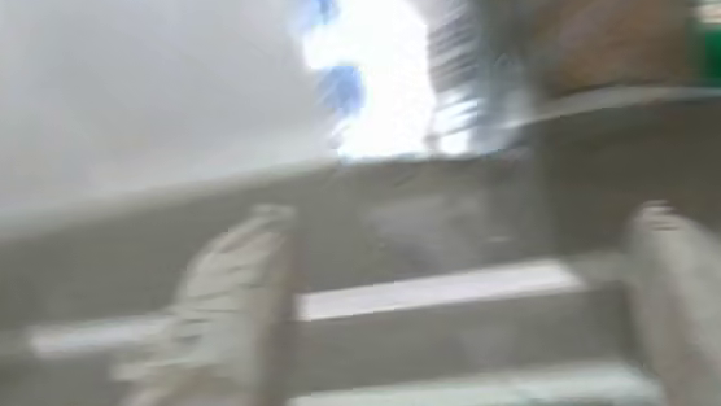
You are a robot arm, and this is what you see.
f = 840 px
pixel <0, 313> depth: 0.482 meters.
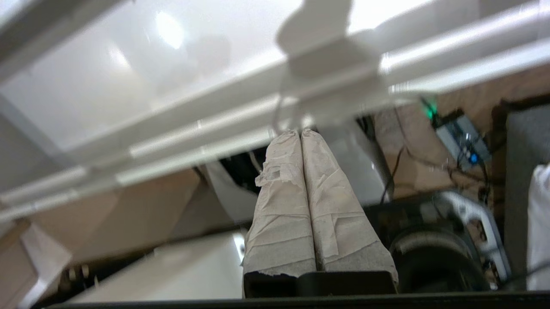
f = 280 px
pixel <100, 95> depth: 0.611 meters.
